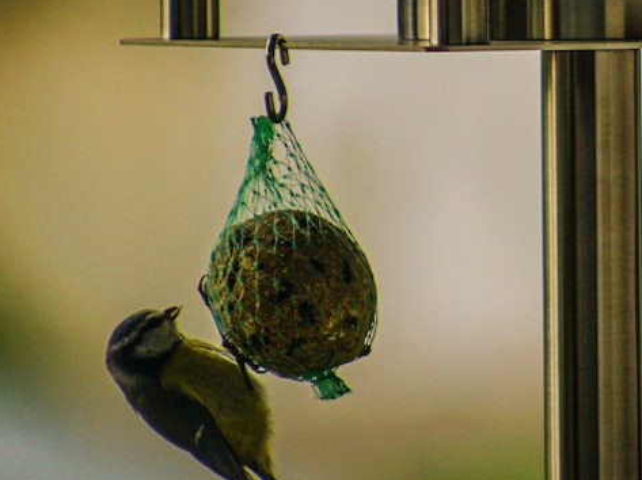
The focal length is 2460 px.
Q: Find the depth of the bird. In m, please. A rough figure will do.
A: 0.90m.
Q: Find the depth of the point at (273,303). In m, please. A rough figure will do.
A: 0.83m.
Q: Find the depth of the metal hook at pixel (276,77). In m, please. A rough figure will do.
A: 0.83m.
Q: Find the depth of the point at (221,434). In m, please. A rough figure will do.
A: 0.90m.
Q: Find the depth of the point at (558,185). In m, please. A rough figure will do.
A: 0.87m.
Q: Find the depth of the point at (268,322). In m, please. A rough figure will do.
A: 0.83m.
